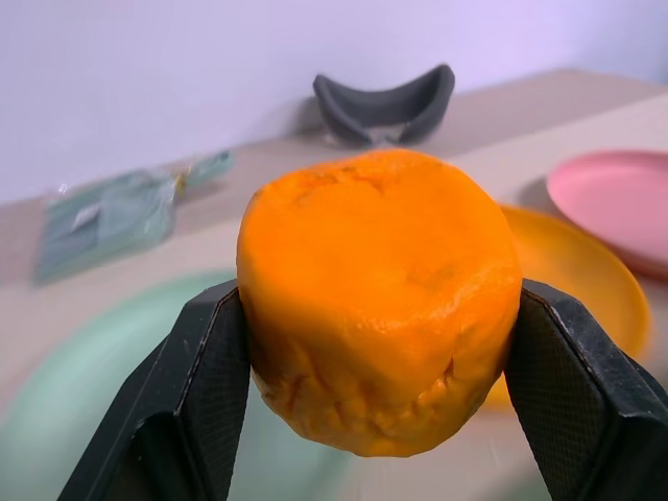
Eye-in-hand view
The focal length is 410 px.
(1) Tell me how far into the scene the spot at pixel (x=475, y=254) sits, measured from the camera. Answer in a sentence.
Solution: The distance between the lens and the spot at pixel (x=475, y=254) is 0.077 metres.
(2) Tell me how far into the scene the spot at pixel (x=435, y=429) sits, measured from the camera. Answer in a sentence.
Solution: The distance between the lens and the spot at pixel (x=435, y=429) is 0.079 metres.
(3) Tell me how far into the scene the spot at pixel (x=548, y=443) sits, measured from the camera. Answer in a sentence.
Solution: The distance between the lens and the spot at pixel (x=548, y=443) is 0.072 metres.
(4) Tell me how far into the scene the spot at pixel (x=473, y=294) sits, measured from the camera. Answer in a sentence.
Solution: The distance between the lens and the spot at pixel (x=473, y=294) is 0.071 metres.
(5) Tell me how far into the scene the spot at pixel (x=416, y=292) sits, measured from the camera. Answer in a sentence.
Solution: The distance between the lens and the spot at pixel (x=416, y=292) is 0.070 metres.
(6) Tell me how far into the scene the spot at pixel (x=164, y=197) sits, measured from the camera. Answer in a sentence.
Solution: The distance between the lens and the spot at pixel (x=164, y=197) is 0.411 metres.
